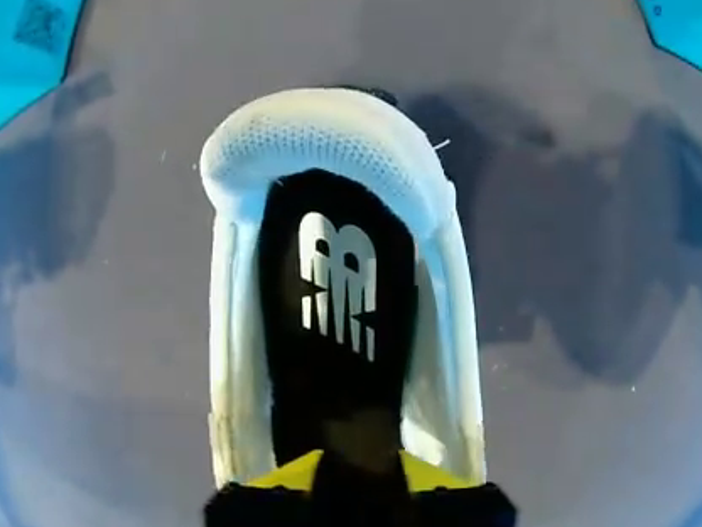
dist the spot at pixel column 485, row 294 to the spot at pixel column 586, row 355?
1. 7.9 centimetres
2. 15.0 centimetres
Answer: 1.
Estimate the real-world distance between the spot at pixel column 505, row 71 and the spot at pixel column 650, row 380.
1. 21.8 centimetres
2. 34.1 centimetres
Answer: 1.
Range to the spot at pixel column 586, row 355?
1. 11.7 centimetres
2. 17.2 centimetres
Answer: 2.
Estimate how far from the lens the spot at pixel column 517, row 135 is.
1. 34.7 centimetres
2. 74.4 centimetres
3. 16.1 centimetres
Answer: 3.
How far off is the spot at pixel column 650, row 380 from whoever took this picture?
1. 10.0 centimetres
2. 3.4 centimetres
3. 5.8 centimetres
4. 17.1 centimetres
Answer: 4.
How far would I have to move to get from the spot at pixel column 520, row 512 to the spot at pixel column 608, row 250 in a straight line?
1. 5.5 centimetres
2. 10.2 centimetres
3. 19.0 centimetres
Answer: 3.
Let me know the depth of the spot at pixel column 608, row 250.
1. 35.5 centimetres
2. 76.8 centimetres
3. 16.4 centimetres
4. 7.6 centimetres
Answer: 3.
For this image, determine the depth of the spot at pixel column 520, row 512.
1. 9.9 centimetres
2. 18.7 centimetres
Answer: 2.
